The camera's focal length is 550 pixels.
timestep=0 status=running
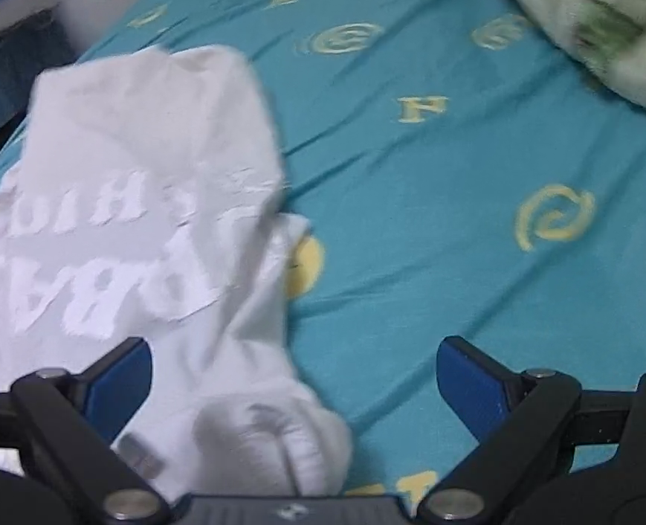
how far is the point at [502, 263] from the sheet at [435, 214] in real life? 6.2 centimetres
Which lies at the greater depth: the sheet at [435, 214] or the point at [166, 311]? the sheet at [435, 214]
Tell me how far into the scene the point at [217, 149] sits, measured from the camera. 38.2 centimetres
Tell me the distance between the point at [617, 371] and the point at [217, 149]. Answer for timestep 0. 29.8 centimetres
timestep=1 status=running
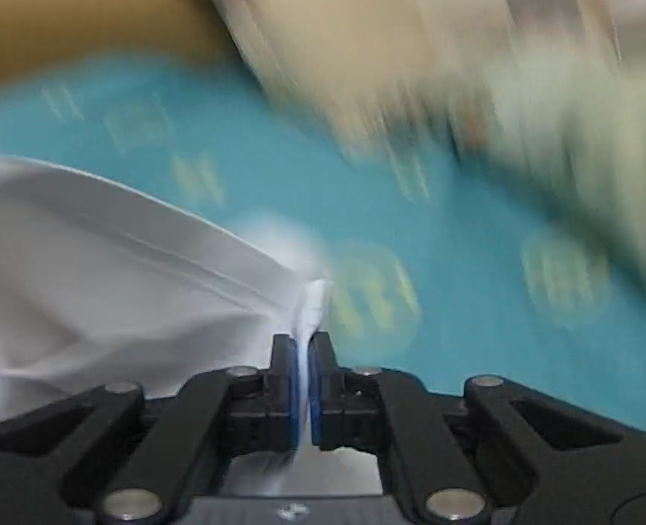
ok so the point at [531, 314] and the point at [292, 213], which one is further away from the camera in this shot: the point at [292, 213]
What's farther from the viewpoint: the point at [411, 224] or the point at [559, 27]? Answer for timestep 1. the point at [559, 27]
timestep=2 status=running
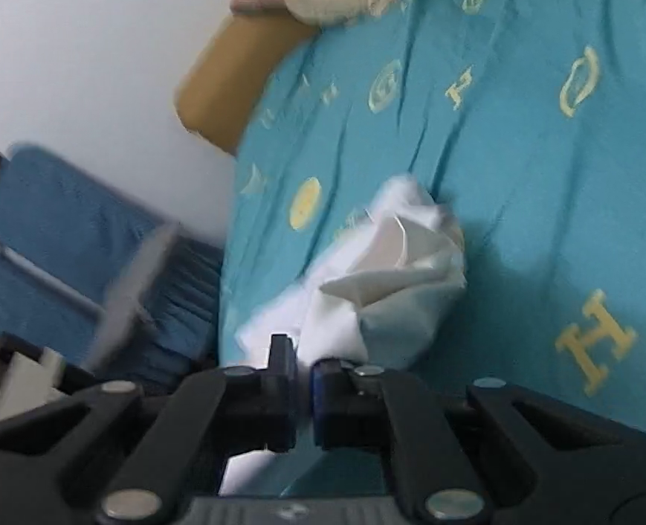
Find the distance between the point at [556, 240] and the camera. 36.1 centimetres
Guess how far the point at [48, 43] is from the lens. 125.6 centimetres
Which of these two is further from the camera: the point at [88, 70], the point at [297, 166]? the point at [88, 70]
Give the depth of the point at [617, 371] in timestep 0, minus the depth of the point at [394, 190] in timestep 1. -21.5 centimetres
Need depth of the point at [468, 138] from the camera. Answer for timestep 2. 51.5 centimetres
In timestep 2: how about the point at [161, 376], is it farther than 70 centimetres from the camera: yes
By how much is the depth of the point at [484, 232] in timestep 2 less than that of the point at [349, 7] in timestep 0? 22.5 centimetres
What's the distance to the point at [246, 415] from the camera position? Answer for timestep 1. 9.0 centimetres
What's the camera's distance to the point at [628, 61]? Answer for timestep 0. 39.6 centimetres
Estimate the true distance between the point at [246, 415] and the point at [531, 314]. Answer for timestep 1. 30.5 centimetres
